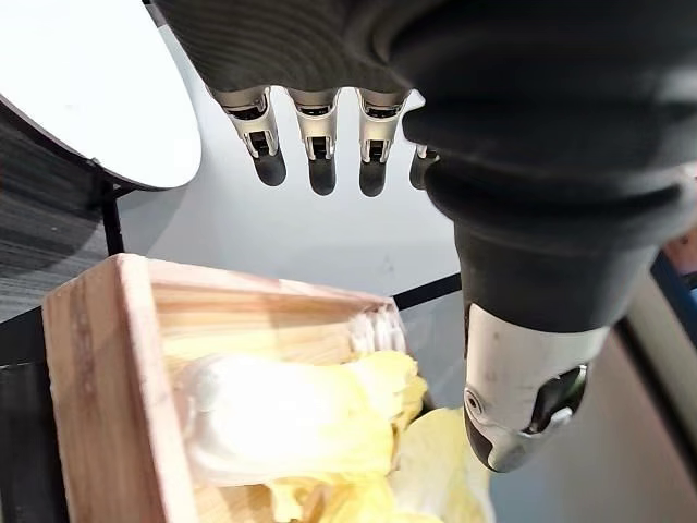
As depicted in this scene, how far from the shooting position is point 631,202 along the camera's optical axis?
54 mm

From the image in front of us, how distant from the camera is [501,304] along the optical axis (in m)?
0.081

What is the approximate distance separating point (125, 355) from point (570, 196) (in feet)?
0.590

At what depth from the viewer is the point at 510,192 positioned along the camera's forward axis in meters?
0.060

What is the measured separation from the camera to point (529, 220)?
59 millimetres

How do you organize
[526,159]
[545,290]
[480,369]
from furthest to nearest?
[480,369] > [545,290] > [526,159]

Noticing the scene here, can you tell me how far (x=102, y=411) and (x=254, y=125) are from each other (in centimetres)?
14.8

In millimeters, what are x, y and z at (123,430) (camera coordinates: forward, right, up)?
(147, -104, -71)

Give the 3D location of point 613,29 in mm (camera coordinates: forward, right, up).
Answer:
(38, 30, 28)

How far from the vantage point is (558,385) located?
9.0cm

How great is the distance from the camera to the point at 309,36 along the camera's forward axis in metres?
0.068

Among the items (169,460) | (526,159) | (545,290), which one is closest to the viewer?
(526,159)

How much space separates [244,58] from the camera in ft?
0.257

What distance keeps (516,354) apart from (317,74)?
8.8 cm

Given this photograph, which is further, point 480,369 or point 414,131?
point 480,369

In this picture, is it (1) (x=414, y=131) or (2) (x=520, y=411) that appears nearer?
(1) (x=414, y=131)

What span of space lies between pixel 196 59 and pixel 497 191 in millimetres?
78

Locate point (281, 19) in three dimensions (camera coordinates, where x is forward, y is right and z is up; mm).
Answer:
(64, -15, 49)

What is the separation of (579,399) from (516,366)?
25 mm

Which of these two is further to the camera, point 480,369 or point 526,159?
point 480,369

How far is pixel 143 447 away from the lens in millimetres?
141

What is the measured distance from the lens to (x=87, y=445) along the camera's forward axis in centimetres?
15.5

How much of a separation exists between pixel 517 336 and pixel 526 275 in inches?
0.80
